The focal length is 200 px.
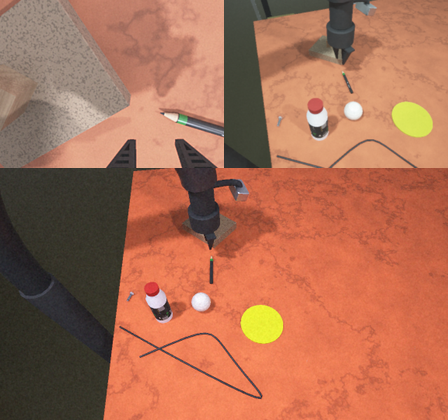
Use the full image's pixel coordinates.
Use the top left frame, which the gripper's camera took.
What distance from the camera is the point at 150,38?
169 mm

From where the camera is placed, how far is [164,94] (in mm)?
182

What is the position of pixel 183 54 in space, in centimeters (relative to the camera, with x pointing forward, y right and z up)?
(16.9, 6.1, 2.5)

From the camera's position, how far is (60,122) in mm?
175

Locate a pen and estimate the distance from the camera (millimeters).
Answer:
(216, 129), 176 millimeters

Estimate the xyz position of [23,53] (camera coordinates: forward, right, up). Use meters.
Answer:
(0.161, -0.067, 0.023)

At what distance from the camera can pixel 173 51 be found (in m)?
0.17

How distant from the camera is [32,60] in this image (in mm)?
161

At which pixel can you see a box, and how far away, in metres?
(46, 59), 0.160 metres

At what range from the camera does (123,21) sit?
168 mm

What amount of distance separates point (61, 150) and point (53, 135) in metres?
0.04

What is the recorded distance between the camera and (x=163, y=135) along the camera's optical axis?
0.639 ft

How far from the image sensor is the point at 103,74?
15.7cm
